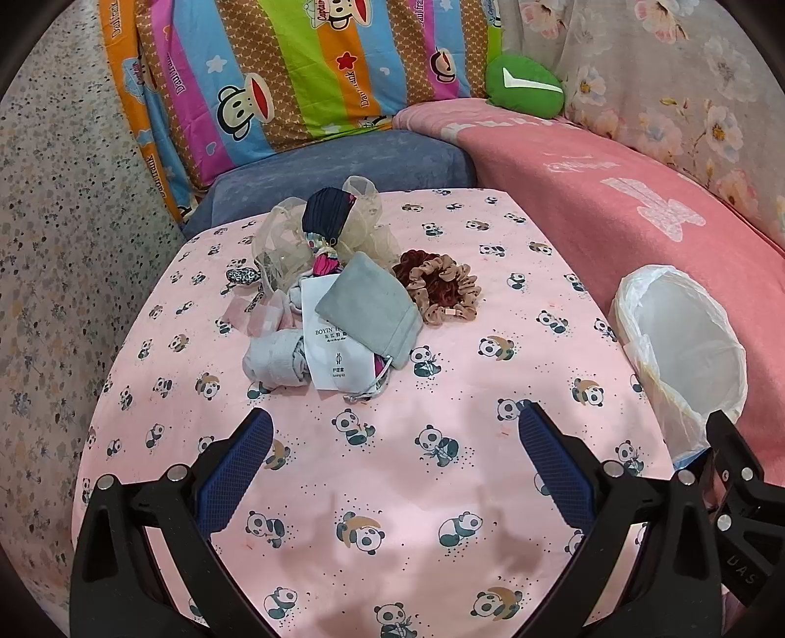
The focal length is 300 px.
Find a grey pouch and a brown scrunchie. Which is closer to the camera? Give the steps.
Grey pouch: pixel (373, 307), depth ≈ 27.2 cm
Brown scrunchie: pixel (437, 290), depth ≈ 30.8 cm
Comparison: 27.2 < 30.8
Answer: grey pouch
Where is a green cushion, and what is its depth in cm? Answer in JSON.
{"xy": [523, 86], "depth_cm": 88.3}
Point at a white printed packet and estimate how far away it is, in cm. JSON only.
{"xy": [339, 358], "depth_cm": 26.2}
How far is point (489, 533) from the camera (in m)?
0.168
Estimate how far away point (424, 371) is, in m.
0.270
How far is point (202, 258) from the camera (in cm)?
46.0
